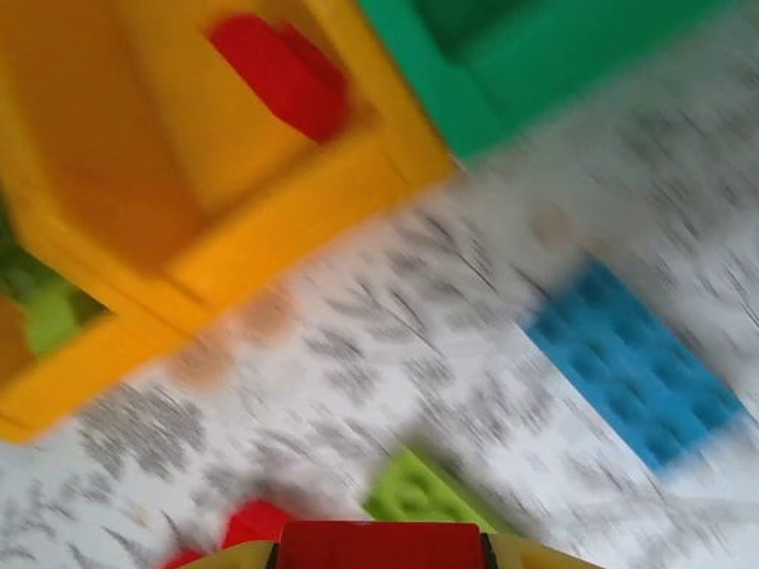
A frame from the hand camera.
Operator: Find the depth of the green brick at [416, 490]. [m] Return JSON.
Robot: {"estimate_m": 0.212}
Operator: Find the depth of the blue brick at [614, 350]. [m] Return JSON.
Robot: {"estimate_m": 0.171}
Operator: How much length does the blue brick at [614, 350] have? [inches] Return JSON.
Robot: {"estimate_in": 2.3}
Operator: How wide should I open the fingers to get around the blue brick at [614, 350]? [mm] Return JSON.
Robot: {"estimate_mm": 31}
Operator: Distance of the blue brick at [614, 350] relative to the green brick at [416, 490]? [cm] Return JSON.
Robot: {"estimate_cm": 8.7}
